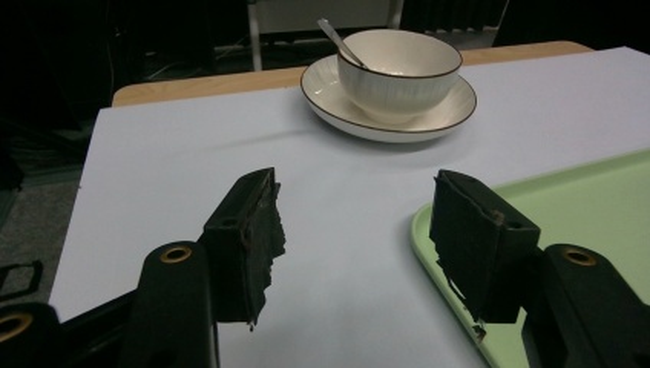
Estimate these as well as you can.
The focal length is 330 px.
**If the goal is to get the white saucer at (448, 112) nearer the photo's vertical midline, should I tap its left or right side?
[A] right
[B] left**
A

**Does the part of the white saucer at (448, 112) fall inside the right half of the frame?
[A] no
[B] yes**
B

